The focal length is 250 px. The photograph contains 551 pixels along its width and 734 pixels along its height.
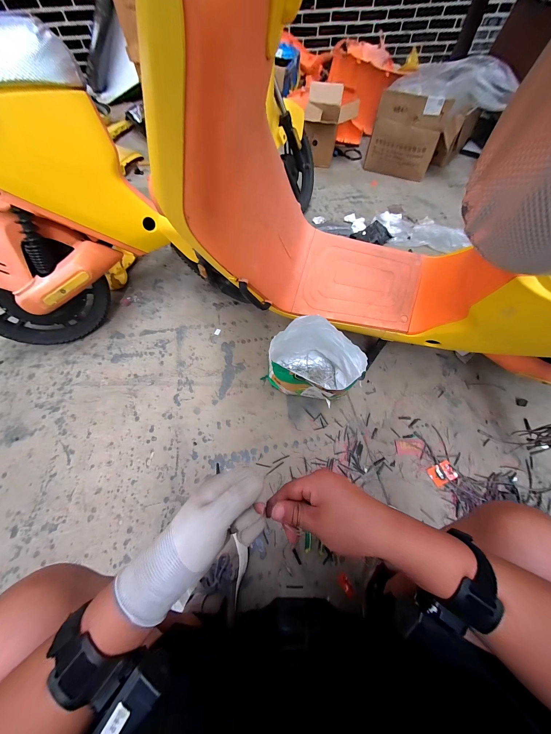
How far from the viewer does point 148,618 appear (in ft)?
0.736

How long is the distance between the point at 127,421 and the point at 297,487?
2.495ft

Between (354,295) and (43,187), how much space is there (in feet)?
2.918

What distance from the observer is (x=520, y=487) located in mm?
728

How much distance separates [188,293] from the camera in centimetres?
109.6

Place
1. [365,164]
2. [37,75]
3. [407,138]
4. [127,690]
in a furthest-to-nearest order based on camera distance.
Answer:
[365,164], [407,138], [37,75], [127,690]

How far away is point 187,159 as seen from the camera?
0.295 metres

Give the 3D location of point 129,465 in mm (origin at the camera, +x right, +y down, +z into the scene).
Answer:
(-447, 303, 769)

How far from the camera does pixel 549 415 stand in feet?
2.721

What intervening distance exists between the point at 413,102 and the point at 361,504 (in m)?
1.855

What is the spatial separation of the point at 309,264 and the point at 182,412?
0.628 m

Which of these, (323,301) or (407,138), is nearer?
(323,301)

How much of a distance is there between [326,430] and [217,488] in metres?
0.598

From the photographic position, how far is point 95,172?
712 mm

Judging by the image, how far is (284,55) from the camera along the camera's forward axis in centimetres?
179.7

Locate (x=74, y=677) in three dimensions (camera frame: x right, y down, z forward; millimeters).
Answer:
(-160, 247, 199)

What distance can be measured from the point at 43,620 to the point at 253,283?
0.608 meters

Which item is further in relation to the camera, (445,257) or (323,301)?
(323,301)

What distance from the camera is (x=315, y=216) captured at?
1314 millimetres

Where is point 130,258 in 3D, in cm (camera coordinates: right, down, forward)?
(-65.3, -49.0, 113.0)

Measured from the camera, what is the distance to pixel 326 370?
87.2 cm

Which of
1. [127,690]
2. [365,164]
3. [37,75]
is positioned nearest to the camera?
[127,690]

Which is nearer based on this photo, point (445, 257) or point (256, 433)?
point (445, 257)
